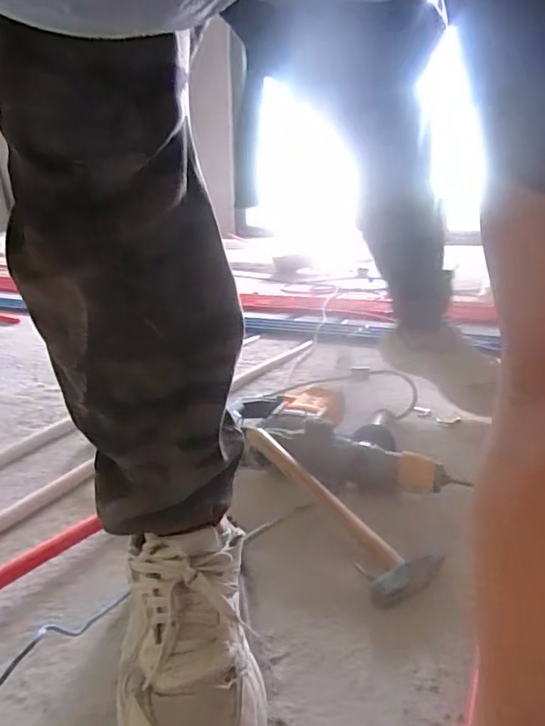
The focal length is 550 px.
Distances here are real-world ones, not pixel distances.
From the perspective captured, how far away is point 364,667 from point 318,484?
9.71 inches

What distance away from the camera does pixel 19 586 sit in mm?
592

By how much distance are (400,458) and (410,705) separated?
1.175 ft

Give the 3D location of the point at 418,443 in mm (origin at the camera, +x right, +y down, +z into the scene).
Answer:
(268, 147, 1006)

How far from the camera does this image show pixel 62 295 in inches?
13.24

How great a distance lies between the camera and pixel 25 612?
1.867 ft

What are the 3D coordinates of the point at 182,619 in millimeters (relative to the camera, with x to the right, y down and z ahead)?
(-71, 203, 434)

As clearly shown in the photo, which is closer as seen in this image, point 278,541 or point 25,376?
point 278,541

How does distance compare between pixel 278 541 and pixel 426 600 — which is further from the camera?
pixel 278 541

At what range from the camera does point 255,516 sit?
2.455ft

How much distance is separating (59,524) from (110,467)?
1.006ft

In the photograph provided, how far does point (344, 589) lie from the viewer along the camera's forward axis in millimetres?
595

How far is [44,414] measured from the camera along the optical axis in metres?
1.092

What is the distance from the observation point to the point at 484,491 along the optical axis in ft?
0.940

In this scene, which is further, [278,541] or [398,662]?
[278,541]

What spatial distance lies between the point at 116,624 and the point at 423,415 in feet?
2.292

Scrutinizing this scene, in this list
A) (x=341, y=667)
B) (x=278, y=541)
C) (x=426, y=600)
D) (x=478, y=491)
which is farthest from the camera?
(x=278, y=541)

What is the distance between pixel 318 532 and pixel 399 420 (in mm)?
444

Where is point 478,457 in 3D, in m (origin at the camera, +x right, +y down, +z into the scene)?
(0.358, 0.164, 0.952)

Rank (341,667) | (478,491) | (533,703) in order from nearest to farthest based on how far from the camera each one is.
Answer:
(533,703)
(478,491)
(341,667)

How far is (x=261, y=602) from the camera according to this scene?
56.3 cm

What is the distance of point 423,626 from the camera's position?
0.533 metres

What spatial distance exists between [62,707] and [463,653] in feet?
1.155
